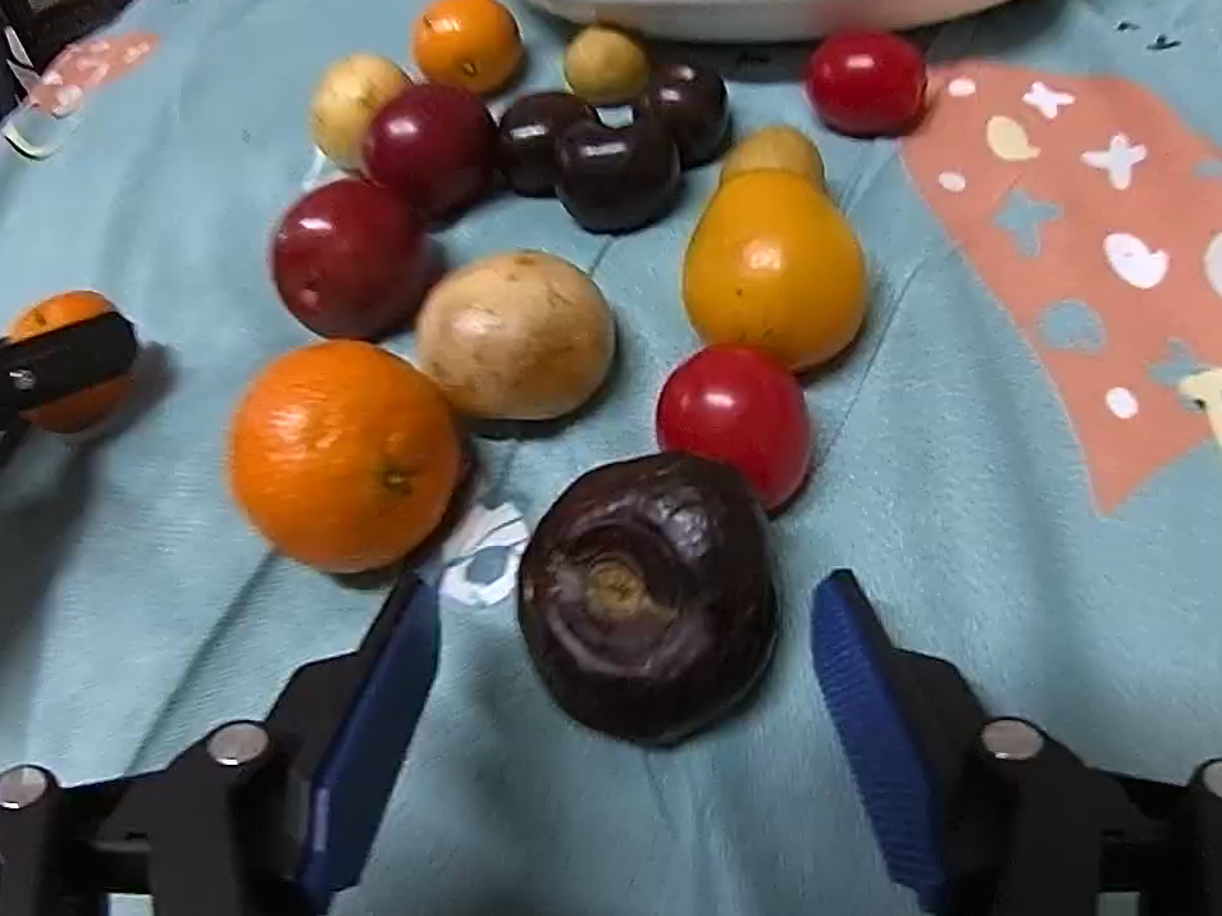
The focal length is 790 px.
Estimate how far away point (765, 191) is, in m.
0.15
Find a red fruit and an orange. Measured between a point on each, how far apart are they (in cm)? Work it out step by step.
Red fruit: pixel (733, 404), depth ≈ 13.4 cm
Orange: pixel (349, 461), depth ≈ 13.5 cm
Offset across the image ≈ 6.9 cm
Depth offset = 13.5 - 13.4 = 0.1 cm
Straight-line distance = √(offset across the image² + depth offset²) = √(6.9² + 0.1²) = 6.9 cm
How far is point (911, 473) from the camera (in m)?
0.14
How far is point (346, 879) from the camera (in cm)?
6.7
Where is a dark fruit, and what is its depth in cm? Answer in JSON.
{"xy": [647, 606], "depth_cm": 11.7}
